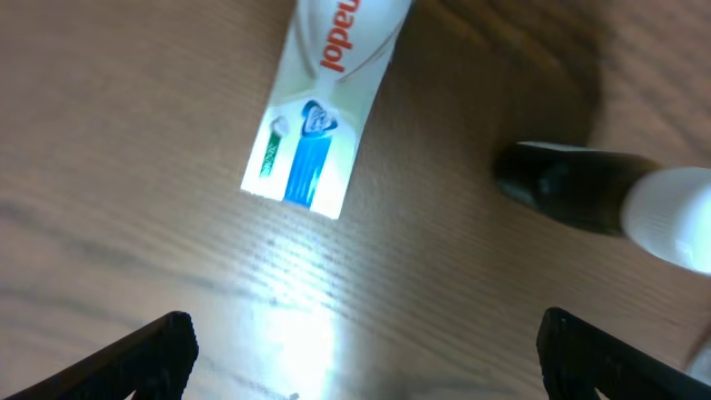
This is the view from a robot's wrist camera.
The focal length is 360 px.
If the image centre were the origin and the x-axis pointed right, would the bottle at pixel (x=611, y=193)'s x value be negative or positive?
Positive
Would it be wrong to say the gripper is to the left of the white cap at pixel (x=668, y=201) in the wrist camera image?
No
